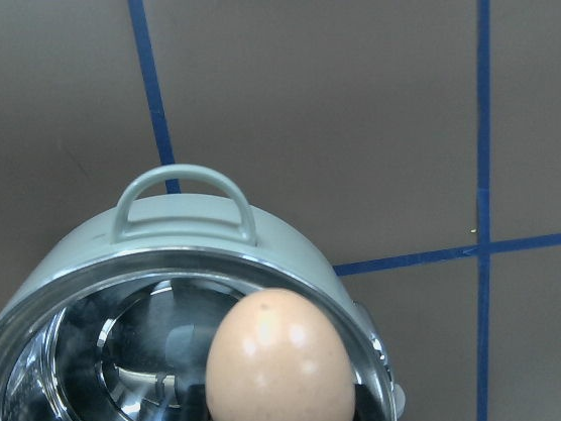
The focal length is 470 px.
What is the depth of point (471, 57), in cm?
33.9
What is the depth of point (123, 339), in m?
0.336
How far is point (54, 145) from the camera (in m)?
0.336
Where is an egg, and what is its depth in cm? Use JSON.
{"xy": [279, 373], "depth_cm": 13.1}
